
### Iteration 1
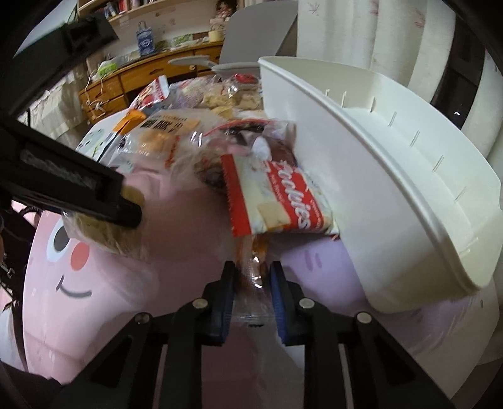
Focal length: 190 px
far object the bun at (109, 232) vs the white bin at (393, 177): the bun
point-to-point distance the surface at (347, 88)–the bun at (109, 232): 38.7 cm
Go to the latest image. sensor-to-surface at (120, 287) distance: 12.4 cm

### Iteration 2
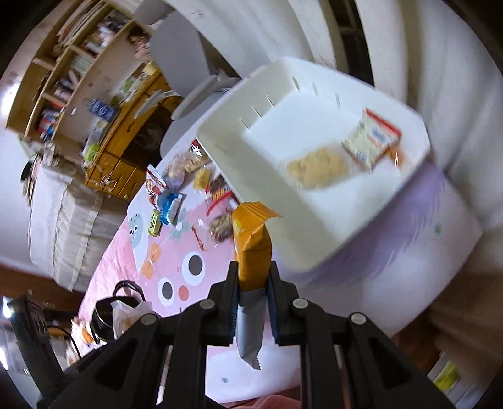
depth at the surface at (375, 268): 21.2 cm
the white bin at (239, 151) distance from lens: 37.5 cm

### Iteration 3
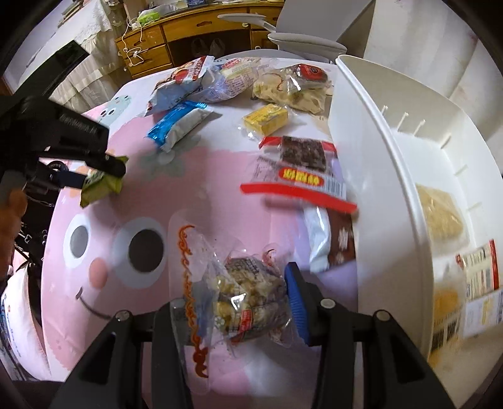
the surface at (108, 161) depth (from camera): 13.4 cm

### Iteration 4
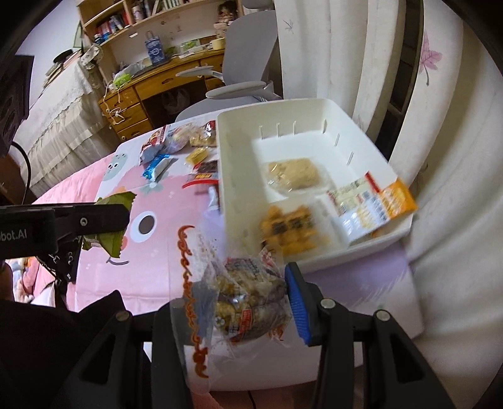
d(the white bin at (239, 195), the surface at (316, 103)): 25.9 cm
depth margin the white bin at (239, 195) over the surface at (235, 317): 25.5 cm
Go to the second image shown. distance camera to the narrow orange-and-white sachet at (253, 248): 9.1 cm
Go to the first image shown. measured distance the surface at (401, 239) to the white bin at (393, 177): 2.9 cm
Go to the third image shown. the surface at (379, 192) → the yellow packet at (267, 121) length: 12.8 cm
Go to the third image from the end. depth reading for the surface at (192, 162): 39.8 cm
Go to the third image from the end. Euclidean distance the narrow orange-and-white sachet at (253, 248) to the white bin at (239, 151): 32.1 cm
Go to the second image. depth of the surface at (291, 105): 34.1 cm
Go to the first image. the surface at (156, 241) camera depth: 14.8 cm
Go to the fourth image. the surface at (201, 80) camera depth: 104.6 cm
